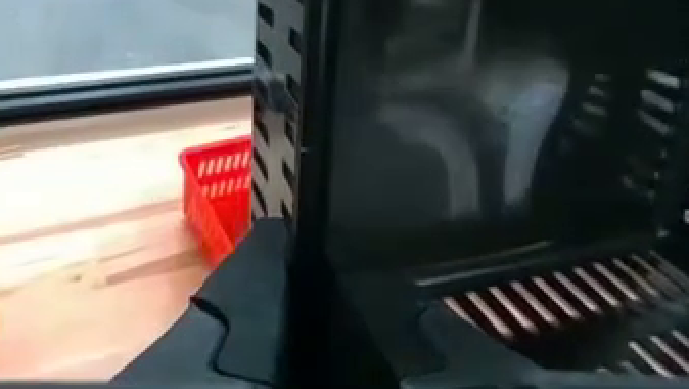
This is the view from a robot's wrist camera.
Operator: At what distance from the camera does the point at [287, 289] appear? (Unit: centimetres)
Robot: 8.0 centimetres.
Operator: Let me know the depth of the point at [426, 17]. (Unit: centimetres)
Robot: 17.4 centimetres.
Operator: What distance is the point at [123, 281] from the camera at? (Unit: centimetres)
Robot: 41.8 centimetres.
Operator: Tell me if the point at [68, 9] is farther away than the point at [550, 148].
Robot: Yep.
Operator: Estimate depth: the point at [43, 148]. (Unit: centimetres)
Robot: 44.9 centimetres.
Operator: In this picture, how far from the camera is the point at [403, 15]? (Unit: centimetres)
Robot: 17.0 centimetres.
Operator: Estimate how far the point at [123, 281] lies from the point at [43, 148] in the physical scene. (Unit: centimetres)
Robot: 11.9 centimetres.
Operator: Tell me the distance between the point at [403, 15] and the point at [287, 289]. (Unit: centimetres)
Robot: 10.9 centimetres.
